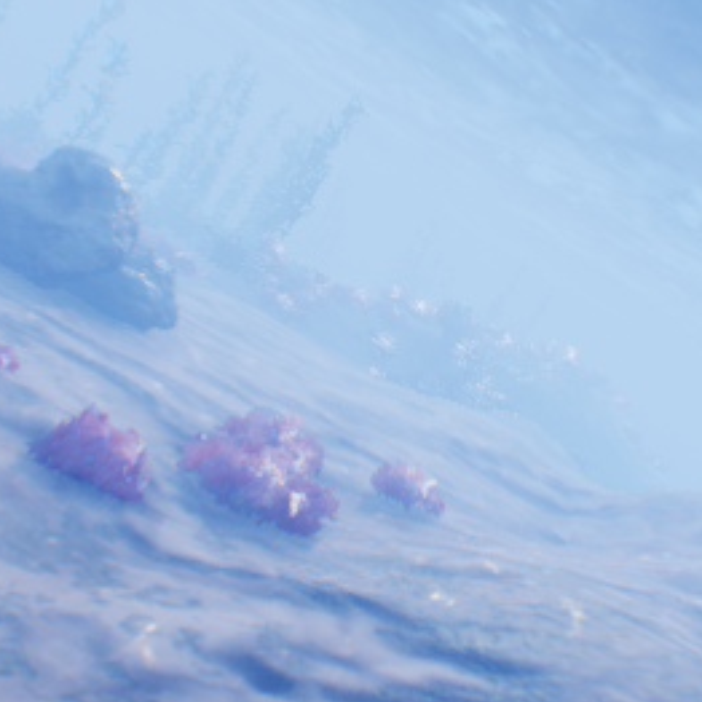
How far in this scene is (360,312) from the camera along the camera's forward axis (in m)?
32.0

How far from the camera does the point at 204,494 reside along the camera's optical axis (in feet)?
32.2

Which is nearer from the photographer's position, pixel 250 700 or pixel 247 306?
pixel 250 700

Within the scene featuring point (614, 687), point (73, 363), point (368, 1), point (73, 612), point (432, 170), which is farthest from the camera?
point (432, 170)

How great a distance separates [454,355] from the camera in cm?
3318

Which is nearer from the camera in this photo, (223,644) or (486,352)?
(223,644)

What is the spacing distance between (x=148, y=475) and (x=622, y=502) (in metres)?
12.0

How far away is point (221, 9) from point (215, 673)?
58430 mm

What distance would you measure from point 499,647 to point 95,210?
35.1 feet

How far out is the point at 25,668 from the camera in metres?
5.42

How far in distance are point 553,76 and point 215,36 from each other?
47747 millimetres

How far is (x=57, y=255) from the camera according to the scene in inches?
569

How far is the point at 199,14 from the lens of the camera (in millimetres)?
65371

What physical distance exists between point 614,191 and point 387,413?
27.4 meters

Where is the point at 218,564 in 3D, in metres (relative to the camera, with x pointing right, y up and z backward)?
(-1.11, -1.80, -7.92)

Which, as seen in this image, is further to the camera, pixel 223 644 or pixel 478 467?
pixel 478 467

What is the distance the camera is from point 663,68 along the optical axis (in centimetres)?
2402

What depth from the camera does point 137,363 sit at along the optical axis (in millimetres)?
13388

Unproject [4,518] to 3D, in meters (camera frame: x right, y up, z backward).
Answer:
(-2.60, -1.22, -7.05)

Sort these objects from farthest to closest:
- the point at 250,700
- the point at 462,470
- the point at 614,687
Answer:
1. the point at 462,470
2. the point at 614,687
3. the point at 250,700

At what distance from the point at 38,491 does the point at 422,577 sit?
3.65m

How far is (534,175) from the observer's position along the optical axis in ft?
161

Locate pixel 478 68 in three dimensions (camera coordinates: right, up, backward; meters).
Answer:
(5.54, 12.21, -35.20)
